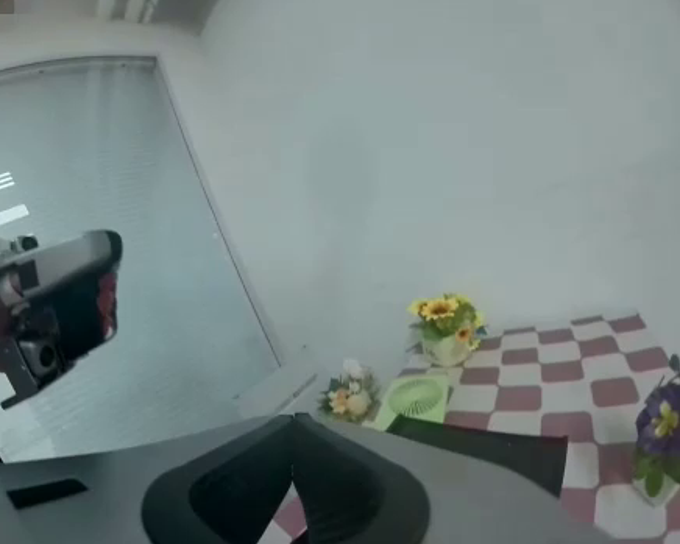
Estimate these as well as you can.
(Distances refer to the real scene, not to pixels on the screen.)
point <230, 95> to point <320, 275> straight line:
79cm.
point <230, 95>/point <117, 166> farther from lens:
Point <230, 95>.
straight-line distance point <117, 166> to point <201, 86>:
52cm.
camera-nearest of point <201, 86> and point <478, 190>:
Point <478, 190>.
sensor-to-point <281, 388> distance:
69cm.
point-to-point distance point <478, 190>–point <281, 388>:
83cm.
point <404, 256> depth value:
71cm.
